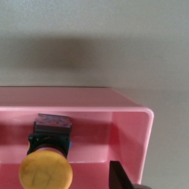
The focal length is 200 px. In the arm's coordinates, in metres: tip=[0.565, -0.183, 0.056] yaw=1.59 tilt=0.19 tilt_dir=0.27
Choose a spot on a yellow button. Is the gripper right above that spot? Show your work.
Yellow button: at (46, 173)
Going straight down, the gripper lands at: (52, 165)
Error right in the picture ≈ -0.005 m
Error up in the picture ≈ 0.009 m, after correcting for the viewing angle (in raw pixels, the point is below the landing spot)
Picture right, in the arm's axes = (cos(yaw), sin(yaw)) = (cos(1.59), sin(1.59)) = (-0.019, 1.000)
Picture up, in the arm's axes = (-sin(yaw), cos(yaw)) = (-1.000, -0.019)
Move = error right · picture right + error up · picture up = -0.005 · (-0.019, 1.000) + 0.009 · (-1.000, -0.019) = (-0.009, -0.005) m
Goal = tip + move = (0.565, -0.183) + (-0.009, -0.005) = (0.556, -0.188) m
Distance to move = √((-0.009)² + (-0.005)²) = 0.010 m
Lined up (within 0.02 m)? 0.010 < 0.02, so yes
